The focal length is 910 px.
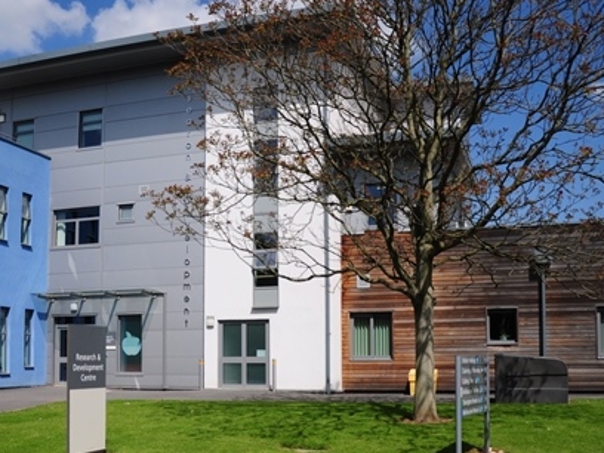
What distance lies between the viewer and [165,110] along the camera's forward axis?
32.8m

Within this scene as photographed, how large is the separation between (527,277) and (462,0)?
13.5m

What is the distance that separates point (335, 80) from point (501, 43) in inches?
138

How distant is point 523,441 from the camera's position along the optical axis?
595 inches

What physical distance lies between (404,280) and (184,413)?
222 inches

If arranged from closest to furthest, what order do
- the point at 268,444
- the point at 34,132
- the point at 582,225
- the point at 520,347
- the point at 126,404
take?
1. the point at 268,444
2. the point at 582,225
3. the point at 126,404
4. the point at 520,347
5. the point at 34,132

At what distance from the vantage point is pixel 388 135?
20.6 metres

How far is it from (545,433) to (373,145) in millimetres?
6952

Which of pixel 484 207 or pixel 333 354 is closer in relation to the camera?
pixel 484 207

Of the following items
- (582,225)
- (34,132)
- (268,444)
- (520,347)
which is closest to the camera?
(268,444)

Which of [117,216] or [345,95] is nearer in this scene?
[345,95]

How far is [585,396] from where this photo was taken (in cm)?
2673

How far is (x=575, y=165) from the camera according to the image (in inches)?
664

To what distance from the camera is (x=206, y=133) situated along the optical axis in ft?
105

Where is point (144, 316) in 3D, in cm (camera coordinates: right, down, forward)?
(-560, 318, 3214)

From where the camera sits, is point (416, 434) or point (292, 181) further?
point (292, 181)

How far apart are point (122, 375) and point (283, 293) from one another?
22.1ft

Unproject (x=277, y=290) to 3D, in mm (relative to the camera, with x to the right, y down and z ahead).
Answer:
(-832, 2185, 30937)

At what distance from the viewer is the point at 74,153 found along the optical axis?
3439 centimetres

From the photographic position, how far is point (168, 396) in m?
27.7

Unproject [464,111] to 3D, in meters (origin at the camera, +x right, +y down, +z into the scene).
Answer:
(3.22, -2.28, 18.39)

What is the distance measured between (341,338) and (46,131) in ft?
46.9

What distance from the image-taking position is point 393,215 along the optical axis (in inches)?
826
